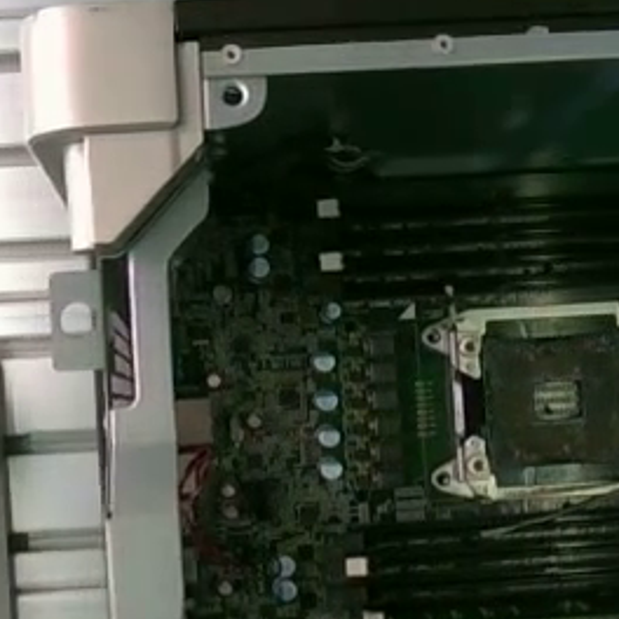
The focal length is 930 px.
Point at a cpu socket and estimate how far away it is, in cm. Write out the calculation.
Location: (552, 395)
Opposite edges: (539, 307), (551, 494)
Apparent size = sqrt((551 - 539)**2 + (494 - 307)**2) = 187 px
True size ~ 7.3 cm
Depth = focal length * true size / apparent size = 930 * 7.3 / 187 = 36.3 cm
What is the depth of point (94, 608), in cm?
37.9
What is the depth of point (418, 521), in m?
0.358
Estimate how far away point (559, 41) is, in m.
0.217
